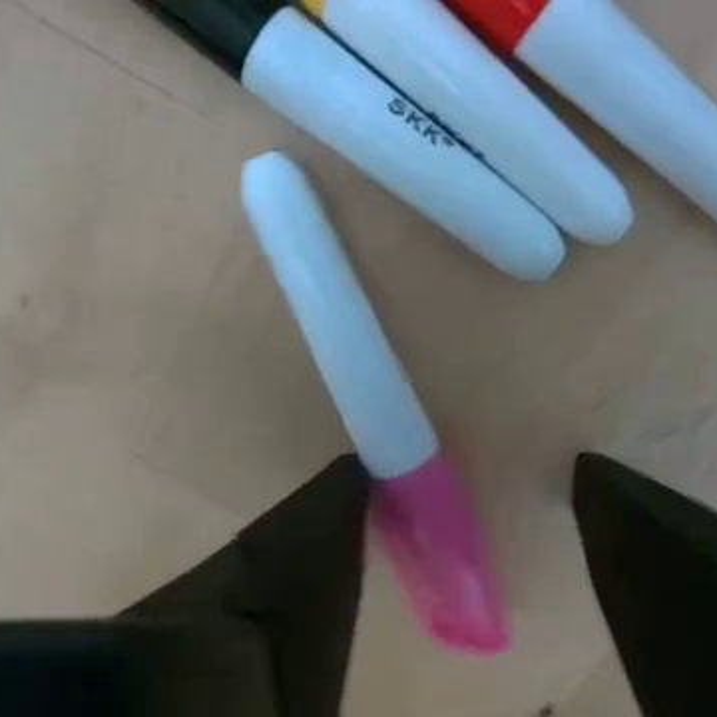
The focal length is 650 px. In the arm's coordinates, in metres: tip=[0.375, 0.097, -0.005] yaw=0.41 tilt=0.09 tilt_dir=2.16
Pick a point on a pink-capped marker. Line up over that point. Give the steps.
Pink-capped marker: pixel (425, 514)
Where the gripper would land: (465, 477)
Error right in the image ~ -0.007 m
Error up in the image ~ -0.004 m
Image right, in the arm's axes = (cos(yaw), sin(yaw)) = (cos(0.41), sin(0.41)) = (0.917, 0.399)
Image up, in the arm's axes = (-sin(yaw), cos(yaw)) = (-0.399, 0.917)
Move = error right * image right + error up * image up = -0.007 * (0.917, 0.399) + (-0.004) * (-0.399, 0.917) = (-0.005, -0.006) m
Target = tip + move = (0.375, 0.097) + (-0.005, -0.006) = (0.370, 0.091) m
Length of the move = sqrt((-0.005)**2 + (-0.006)**2) = 0.008 m
Lined up to begin with (within 0.02 m)? 0.008 < 0.02, so yes
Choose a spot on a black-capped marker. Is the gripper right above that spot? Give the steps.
Black-capped marker: pixel (255, 36)
Where the gripper would land: (465, 477)
Error right in the image ~ -0.029 m
Error up in the image ~ 0.067 m
Image right, in the arm's axes = (cos(yaw), sin(yaw)) = (cos(0.41), sin(0.41)) = (0.917, 0.399)
Image up, in the arm's axes = (-sin(yaw), cos(yaw)) = (-0.399, 0.917)
Move = error right * image right + error up * image up = -0.029 * (0.917, 0.399) + 0.067 * (-0.399, 0.917) = (-0.053, 0.050) m
Target = tip + move = (0.375, 0.097) + (-0.053, 0.050) = (0.322, 0.147) m
Length of the move = sqrt((-0.053)**2 + 0.050**2) = 0.073 m
Lined up (within 0.02 m)? 0.073 >= 0.02, so no
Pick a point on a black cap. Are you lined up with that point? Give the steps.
Black cap: pixel (208, 28)
Where the gripper would land: (465, 477)
Error right in the image ~ -0.035 m
Error up in the image ~ 0.068 m
Image right, in the arm's axes = (cos(yaw), sin(yaw)) = (cos(0.41), sin(0.41)) = (0.917, 0.399)
Image up, in the arm's axes = (-sin(yaw), cos(yaw)) = (-0.399, 0.917)
Move = error right * image right + error up * image up = -0.035 * (0.917, 0.399) + 0.068 * (-0.399, 0.917) = (-0.059, 0.048) m
Target = tip + move = (0.375, 0.097) + (-0.059, 0.048) = (0.316, 0.145) m
Length of the move = sqrt((-0.059)**2 + 0.048**2) = 0.076 m
Lined up (within 0.02 m)? 0.076 >= 0.02, so no
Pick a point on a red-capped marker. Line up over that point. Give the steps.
Red-capped marker: pixel (574, 38)
Where the gripper would land: (465, 477)
Error right in the image ~ 0.012 m
Error up in the image ~ 0.066 m
Image right, in the arm's axes = (cos(yaw), sin(yaw)) = (cos(0.41), sin(0.41)) = (0.917, 0.399)
Image up, in the arm's axes = (-sin(yaw), cos(yaw)) = (-0.399, 0.917)
Move = error right * image right + error up * image up = 0.012 * (0.917, 0.399) + 0.066 * (-0.399, 0.917) = (-0.015, 0.065) m
Target = tip + move = (0.375, 0.097) + (-0.015, 0.065) = (0.360, 0.162) m
Length of the move = sqrt((-0.015)**2 + 0.065**2) = 0.067 m
Lined up to begin with (within 0.02 m)? 0.067 >= 0.02, so no
